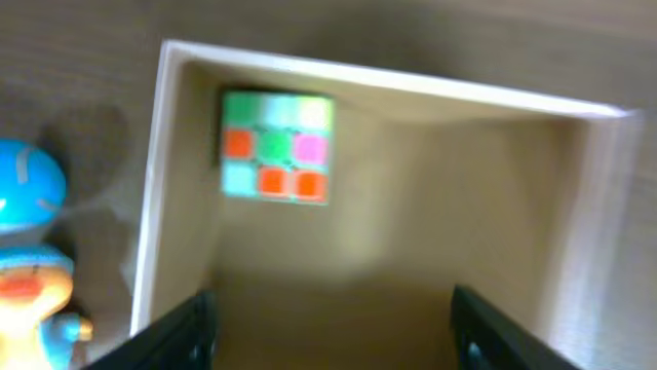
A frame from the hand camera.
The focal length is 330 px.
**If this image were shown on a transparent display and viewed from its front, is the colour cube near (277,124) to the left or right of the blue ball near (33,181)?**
Right

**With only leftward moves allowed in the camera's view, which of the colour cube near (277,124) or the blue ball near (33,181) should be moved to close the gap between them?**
The colour cube

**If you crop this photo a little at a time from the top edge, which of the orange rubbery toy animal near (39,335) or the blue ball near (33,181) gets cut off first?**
The blue ball

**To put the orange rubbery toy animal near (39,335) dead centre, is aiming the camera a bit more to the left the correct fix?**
Yes

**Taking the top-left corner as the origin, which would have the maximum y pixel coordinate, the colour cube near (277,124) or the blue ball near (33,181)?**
The blue ball

